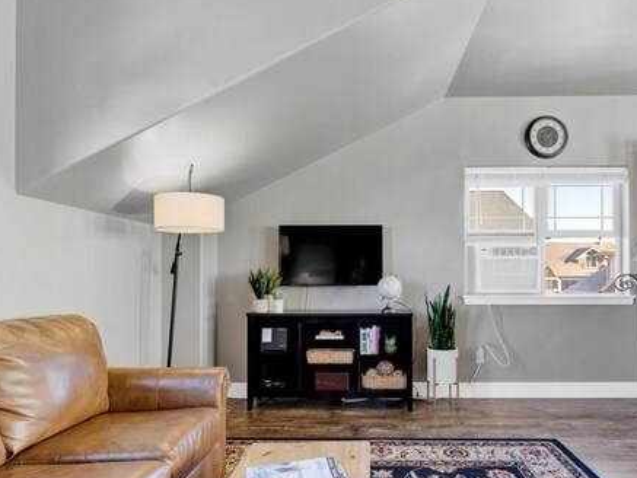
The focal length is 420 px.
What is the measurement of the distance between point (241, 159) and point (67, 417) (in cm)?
185

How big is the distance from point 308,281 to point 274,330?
1.63ft

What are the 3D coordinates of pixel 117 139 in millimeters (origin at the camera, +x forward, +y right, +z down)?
(2251, -975, -483)

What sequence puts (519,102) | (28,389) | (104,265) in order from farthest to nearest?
(519,102)
(104,265)
(28,389)

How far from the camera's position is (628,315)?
11.0 ft

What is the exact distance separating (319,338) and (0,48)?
250 centimetres

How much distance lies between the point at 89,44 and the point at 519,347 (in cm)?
361

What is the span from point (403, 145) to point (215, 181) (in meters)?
1.61

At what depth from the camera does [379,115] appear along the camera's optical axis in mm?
3408

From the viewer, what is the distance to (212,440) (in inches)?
76.8

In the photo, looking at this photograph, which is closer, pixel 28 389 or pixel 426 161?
pixel 28 389

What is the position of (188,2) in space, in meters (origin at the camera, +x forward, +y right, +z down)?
(2.19, -0.60, -1.12)

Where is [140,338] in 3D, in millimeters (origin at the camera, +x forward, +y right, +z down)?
(3311, -1319, 765)

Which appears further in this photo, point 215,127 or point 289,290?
point 289,290

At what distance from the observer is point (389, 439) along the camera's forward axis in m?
2.60

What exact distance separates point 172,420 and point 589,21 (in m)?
3.14

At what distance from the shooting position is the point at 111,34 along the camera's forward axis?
227 centimetres

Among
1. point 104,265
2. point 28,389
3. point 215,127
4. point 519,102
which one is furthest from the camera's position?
point 519,102

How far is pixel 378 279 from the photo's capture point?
3513 millimetres

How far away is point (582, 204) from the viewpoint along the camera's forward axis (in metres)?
3.55

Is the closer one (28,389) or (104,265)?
(28,389)

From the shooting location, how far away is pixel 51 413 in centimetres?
176

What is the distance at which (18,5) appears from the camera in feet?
7.86
